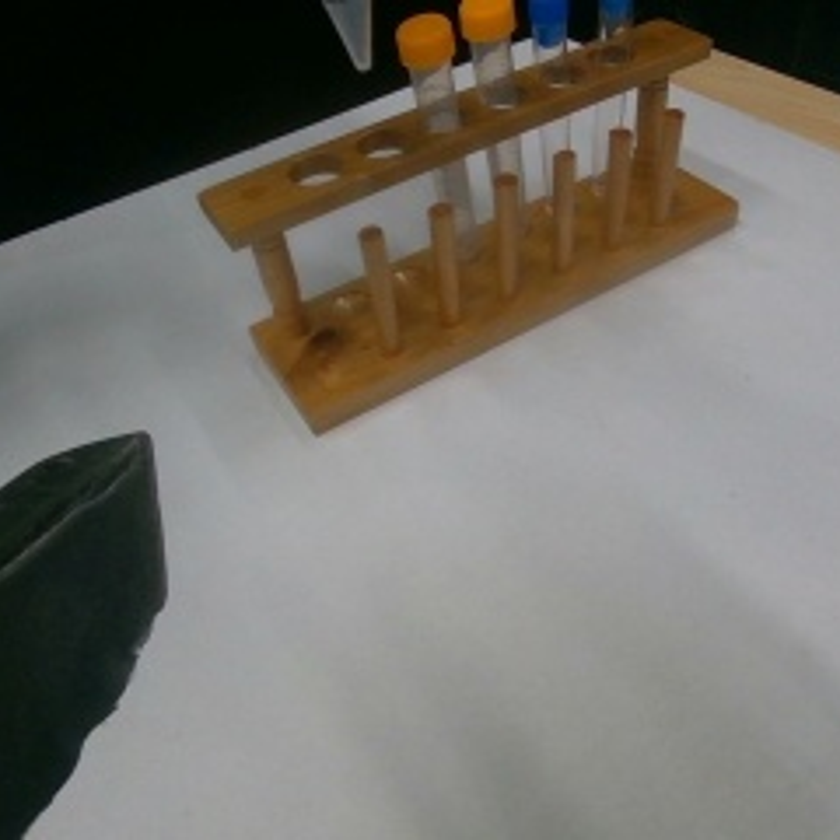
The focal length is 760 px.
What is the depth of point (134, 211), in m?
0.454
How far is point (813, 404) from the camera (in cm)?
30.4
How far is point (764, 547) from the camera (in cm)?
26.3
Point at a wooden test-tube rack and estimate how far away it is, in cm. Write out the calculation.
Location: (358, 341)
Edge pixels: (271, 306), (678, 146)
Size in the image = sqrt((678 - 271)^2 + (306 - 146)^2) = 437 px
True size: about 19.4 cm
Distance from the camera = focal length * true size / size in the image = 760 * 19.4 / 437 = 33.7 cm
